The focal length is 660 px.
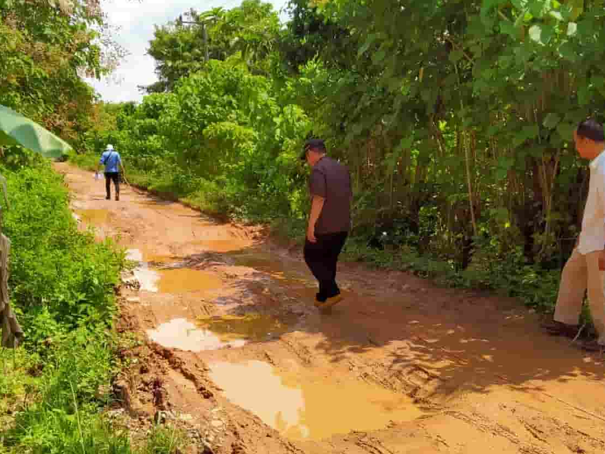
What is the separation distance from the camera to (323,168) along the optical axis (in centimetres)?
656

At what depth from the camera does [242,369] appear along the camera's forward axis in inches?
211

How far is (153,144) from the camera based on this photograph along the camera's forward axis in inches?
1197

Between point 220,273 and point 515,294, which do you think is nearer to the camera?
point 515,294

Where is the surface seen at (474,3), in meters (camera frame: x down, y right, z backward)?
(-2.39, 1.84, -7.07)

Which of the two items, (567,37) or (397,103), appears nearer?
(567,37)

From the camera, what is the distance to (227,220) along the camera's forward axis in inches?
612

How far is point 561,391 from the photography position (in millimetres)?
4423

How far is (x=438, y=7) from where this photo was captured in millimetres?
7264

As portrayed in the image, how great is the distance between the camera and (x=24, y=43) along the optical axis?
39.6 feet

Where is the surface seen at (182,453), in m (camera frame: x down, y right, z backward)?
(1.32, -0.70, -3.89)

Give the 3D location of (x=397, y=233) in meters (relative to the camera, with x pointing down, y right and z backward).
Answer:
(0.10, 1.53, -10.68)

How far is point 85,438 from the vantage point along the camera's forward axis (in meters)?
4.11

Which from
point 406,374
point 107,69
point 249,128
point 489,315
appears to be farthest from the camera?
point 249,128

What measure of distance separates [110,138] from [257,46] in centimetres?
2697

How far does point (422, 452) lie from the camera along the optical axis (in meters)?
3.65

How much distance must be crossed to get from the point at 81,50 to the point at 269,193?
509cm

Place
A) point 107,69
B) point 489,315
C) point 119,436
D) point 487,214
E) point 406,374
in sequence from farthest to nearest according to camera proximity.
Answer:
point 107,69 → point 487,214 → point 489,315 → point 406,374 → point 119,436

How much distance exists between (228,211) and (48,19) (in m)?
5.64

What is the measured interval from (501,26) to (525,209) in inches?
104

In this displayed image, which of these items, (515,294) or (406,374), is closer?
(406,374)

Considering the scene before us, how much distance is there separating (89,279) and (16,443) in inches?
113

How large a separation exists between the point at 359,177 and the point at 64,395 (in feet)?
24.3
